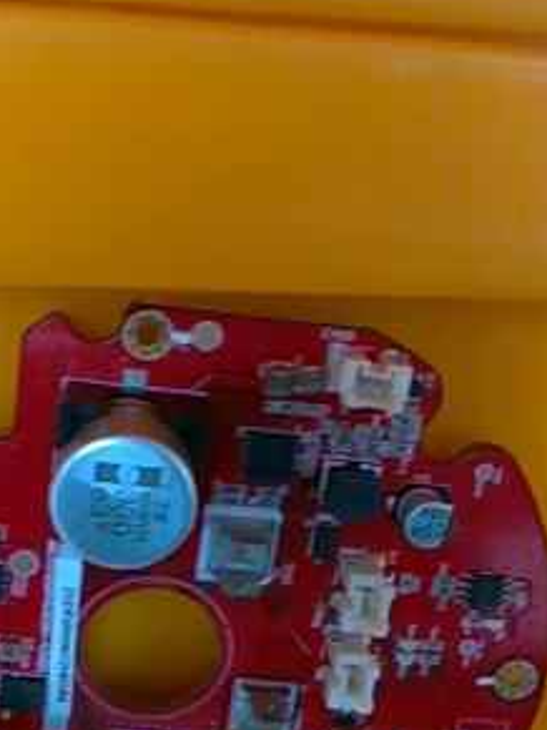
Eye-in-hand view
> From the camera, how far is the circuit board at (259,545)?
12.4 centimetres.
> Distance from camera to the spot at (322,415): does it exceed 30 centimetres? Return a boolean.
False
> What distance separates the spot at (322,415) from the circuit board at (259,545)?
1.9 centimetres.
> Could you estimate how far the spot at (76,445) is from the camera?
10.5 centimetres.
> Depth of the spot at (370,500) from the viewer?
12.3 centimetres.
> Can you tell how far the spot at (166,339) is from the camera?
11.7 centimetres.
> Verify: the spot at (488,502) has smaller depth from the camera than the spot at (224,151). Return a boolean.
False
